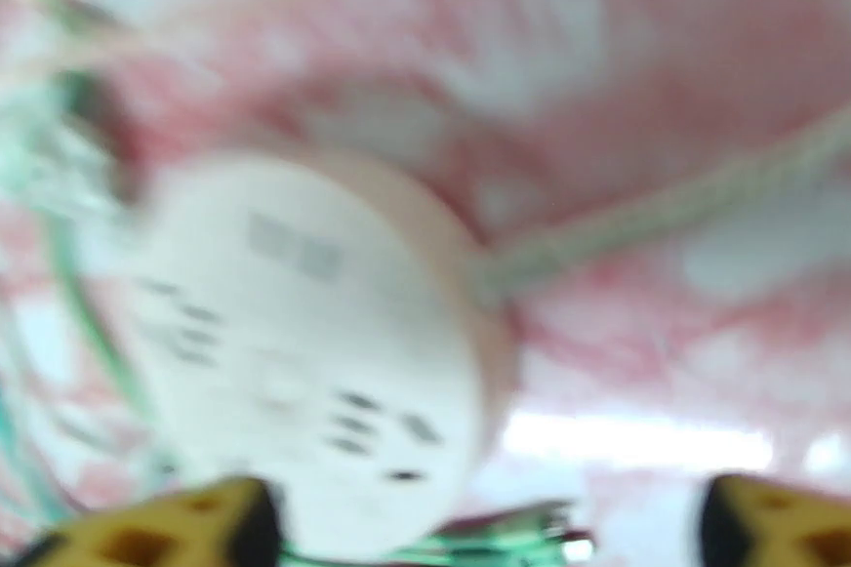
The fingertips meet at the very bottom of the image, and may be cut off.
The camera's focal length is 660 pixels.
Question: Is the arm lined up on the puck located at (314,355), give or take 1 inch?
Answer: No

